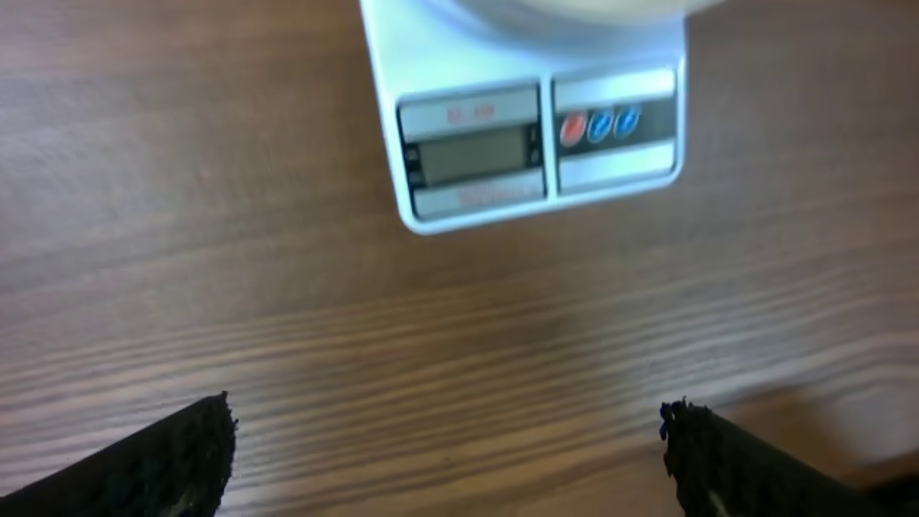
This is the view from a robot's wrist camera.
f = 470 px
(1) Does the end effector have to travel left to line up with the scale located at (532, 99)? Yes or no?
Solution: No.
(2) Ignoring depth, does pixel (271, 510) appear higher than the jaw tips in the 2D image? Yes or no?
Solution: No.
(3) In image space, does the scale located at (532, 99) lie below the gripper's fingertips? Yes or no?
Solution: No.
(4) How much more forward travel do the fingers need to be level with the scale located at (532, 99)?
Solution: 15.6 centimetres.
